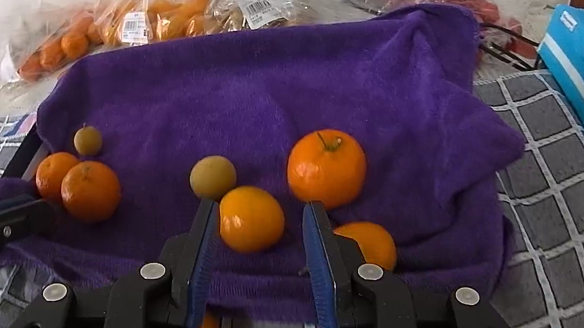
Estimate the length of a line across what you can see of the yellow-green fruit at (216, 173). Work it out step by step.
Real size ≈ 2.8 cm
Endpoints: (195, 192), (230, 161)
Size in the image = √((230 − 195)² + (192 − 161)²) = 47 px
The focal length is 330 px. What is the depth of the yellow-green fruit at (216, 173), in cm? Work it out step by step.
Depth = focal length × real size / size in the image = 330 × 2.8 / 47 = 19.7 cm
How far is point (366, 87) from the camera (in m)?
0.24
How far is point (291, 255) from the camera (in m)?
0.16
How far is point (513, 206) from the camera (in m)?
0.15
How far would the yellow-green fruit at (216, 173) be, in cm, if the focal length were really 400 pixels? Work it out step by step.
Depth = focal length × real size / size in the image = 400 × 2.8 / 47 = 23.8 cm
